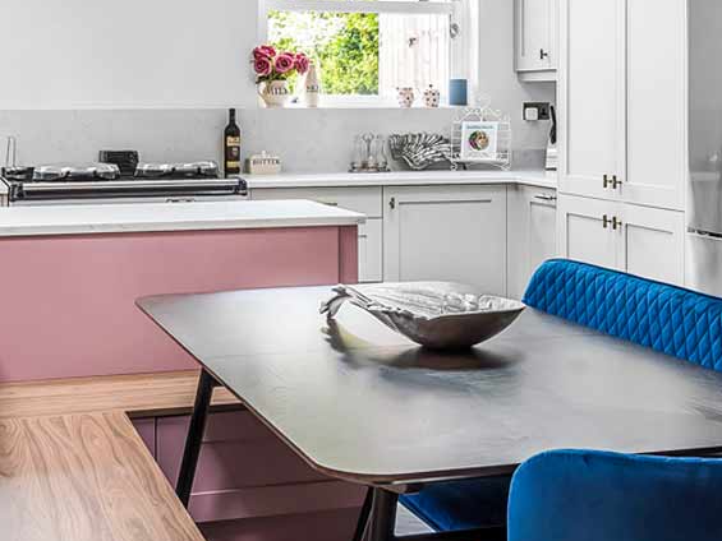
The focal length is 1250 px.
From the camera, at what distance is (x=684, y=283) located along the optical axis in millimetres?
4334

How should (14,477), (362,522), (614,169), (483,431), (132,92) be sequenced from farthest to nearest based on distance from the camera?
(132,92), (614,169), (362,522), (14,477), (483,431)

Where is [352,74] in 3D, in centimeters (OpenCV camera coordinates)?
(-6, -99, 639)

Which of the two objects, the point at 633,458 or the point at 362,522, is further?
the point at 362,522

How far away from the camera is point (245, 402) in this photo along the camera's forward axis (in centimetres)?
197

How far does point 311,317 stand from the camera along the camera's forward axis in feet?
8.86

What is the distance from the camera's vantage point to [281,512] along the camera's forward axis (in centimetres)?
324

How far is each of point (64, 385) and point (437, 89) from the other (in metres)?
3.68

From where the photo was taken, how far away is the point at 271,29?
243 inches

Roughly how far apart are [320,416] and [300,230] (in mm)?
1676

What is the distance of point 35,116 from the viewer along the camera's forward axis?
5.58m

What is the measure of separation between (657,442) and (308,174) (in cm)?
446

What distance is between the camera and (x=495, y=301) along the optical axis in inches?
97.4

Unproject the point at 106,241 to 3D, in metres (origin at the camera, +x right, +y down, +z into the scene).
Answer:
(-0.68, -0.08, 3.31)

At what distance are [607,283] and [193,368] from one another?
3.92 feet

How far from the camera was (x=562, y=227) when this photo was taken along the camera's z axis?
5.33 m

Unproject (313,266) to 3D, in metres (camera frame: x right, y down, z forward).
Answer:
(-0.14, -0.01, 3.52)

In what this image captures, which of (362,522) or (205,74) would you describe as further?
(205,74)

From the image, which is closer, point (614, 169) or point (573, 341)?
point (573, 341)

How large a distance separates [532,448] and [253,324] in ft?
3.33

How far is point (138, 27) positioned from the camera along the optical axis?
5746 mm

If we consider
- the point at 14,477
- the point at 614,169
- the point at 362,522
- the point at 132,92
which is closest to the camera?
the point at 14,477

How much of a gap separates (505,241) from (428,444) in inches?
168
